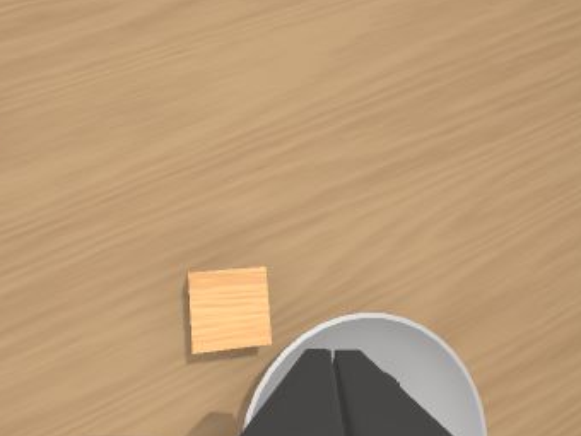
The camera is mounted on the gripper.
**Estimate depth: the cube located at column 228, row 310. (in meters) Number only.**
0.260

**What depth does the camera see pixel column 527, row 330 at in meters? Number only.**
0.349

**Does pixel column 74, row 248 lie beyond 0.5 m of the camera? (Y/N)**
N.

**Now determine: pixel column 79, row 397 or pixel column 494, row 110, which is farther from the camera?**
pixel column 494, row 110

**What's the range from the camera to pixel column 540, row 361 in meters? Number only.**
0.348

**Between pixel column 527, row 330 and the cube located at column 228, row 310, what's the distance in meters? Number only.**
0.231

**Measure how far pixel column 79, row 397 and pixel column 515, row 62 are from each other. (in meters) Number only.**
0.395

